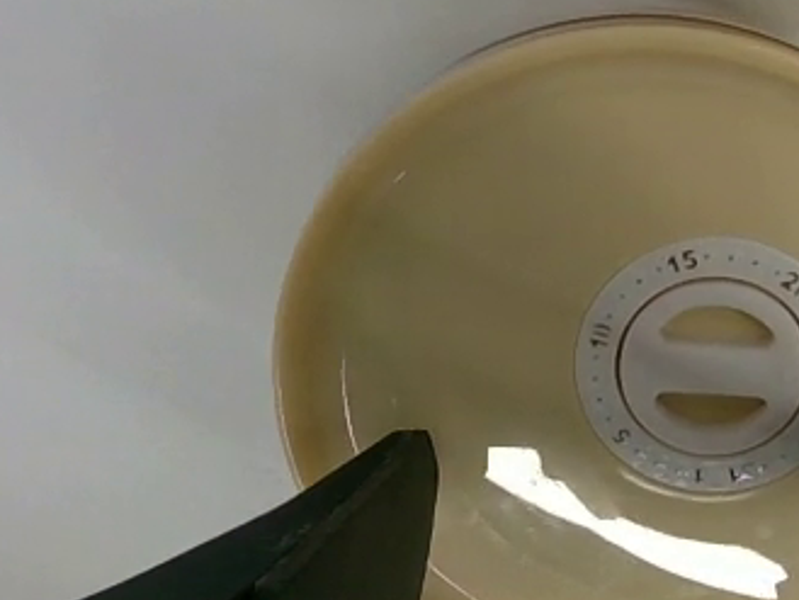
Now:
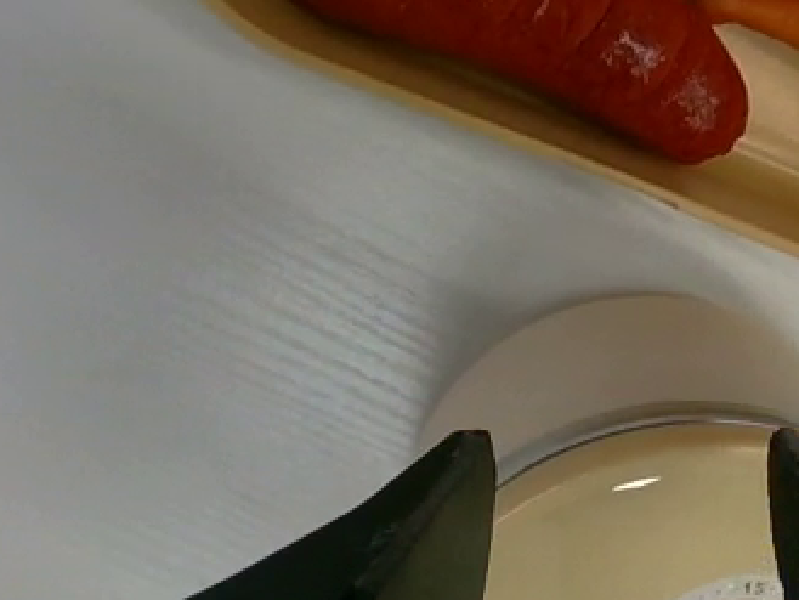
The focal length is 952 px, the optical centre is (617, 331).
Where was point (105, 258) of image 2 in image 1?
[147, 90]
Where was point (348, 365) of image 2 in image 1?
hidden
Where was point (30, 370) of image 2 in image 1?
[85, 219]
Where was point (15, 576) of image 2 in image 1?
[86, 452]
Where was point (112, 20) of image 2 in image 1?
out of view
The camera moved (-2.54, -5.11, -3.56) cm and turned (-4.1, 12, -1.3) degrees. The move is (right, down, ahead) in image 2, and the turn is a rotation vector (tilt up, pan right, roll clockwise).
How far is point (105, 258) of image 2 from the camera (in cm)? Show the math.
In image 1: (147, 90)
Lens distortion: small
With the camera's turn undone = (147, 90) rotated by (4.1, -12, 1.3) degrees = (-142, -40)
Disparity in y = -40 - 258 = -298 px
Pixels from centre = -40 - 331 = -371 px
Depth = (focal length · move down - pixels from centre · move ahead) / disparity = (952 · (-5.11) - (-371) · (-3.56)) / (-298) = (-4864.72 - 1320.76) / (-298) = -6185.48 / (-298) = 20.8 cm
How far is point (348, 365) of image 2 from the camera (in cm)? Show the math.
In image 1: hidden, so can't triangulate
Depth ≈ 22.4 cm
